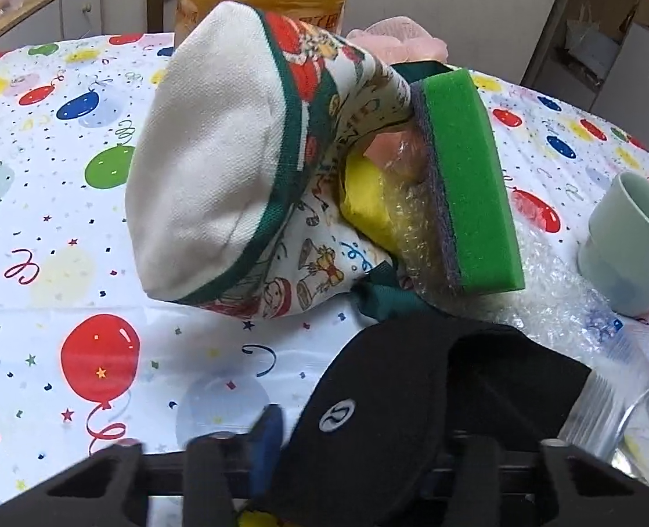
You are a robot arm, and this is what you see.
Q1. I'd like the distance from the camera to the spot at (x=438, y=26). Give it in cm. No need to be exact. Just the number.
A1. 112

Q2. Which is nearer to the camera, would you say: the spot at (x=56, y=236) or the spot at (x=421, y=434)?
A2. spot at (x=421, y=434)

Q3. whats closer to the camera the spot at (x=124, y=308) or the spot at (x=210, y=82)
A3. spot at (x=210, y=82)

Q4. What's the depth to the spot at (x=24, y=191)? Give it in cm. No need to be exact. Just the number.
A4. 24

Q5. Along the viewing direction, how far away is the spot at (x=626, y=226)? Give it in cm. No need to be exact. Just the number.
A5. 22

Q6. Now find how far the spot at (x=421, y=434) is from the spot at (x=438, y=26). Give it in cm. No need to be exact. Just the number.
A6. 131

